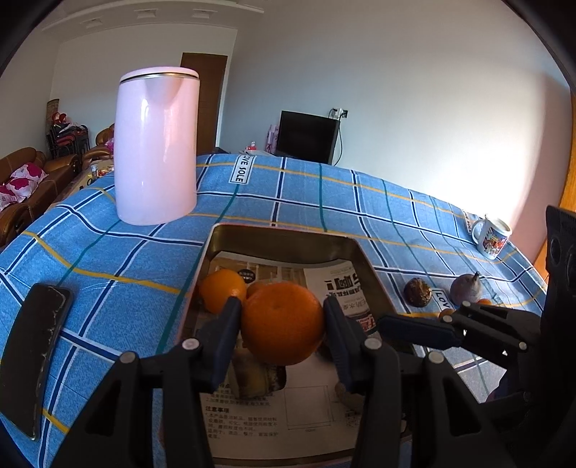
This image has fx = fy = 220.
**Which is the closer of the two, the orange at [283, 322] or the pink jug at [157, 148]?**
the orange

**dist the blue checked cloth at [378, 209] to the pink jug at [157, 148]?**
40.4 cm

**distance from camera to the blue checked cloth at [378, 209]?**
41.4 cm

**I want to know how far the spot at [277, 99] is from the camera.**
219.7 cm

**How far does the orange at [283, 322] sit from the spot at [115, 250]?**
22.7 cm

